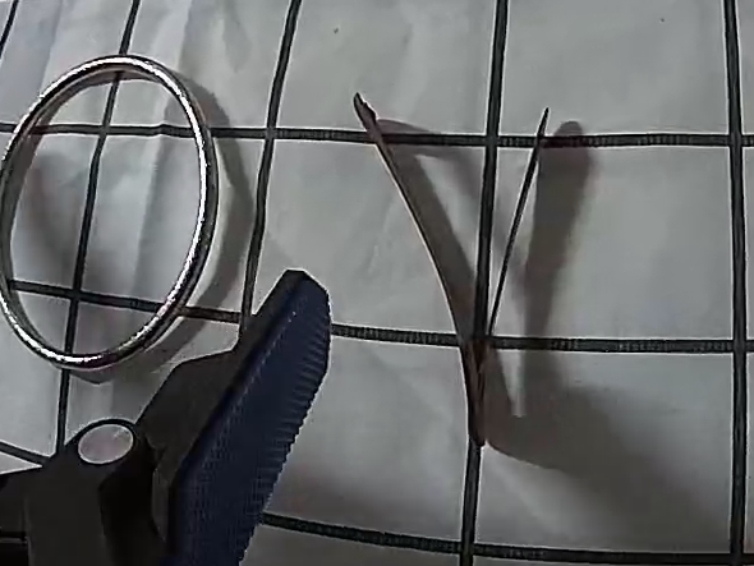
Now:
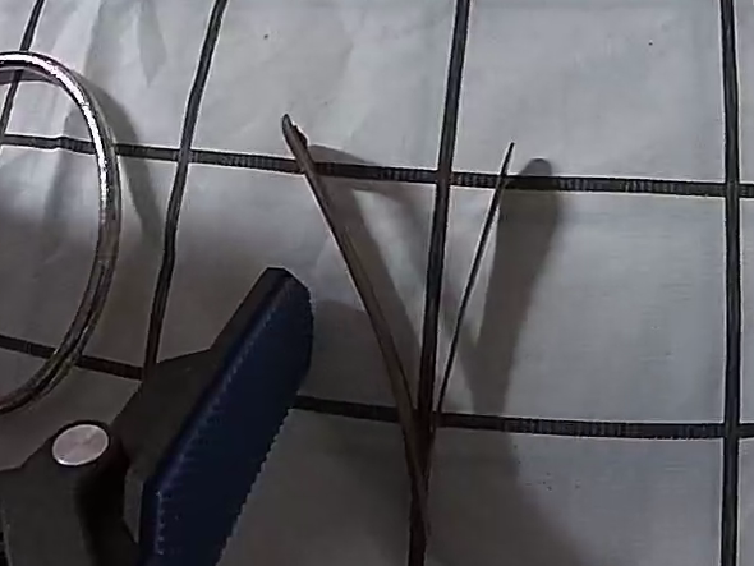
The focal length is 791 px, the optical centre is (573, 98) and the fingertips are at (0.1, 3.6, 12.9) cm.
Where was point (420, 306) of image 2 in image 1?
[474, 248]
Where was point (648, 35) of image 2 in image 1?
[660, 11]
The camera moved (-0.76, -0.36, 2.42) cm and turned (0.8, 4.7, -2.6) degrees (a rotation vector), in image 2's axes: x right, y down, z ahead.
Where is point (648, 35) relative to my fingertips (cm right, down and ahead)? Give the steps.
Same point in image 1: (660, 11)
Lens distortion: small
With the camera's turn undone = (660, 11) rotated by (-0.8, -4.7, 2.6) degrees = (598, 25)
Disparity in x = 598 - 648 = -50 px
Pixels from centre = 598 - 573 = 25 px
Depth = (focal length × move right - pixels from centre × move ahead) / disparity = (791 × (-0.76) - 25 × 2.42) / (-50) = (-601.16 - 60.5) / (-50) = -661.66 / (-50) = 13.2 cm
Right of the camera = (x - centre x) × depth / focal length = (648 - 573) × 13.2 / 791 = 1.3 cm
Down from the camera = (y - centre y) × depth / focal length = (35 - 98) × 13.2 / 791 = -1.1 cm
Offset = (right, down, depth) - fingertips = (1.3, -1.1, 13.2) - (0.1, 3.6, 12.9) = (1.2, -4.7, 0.3) cm
Between the fingers? no
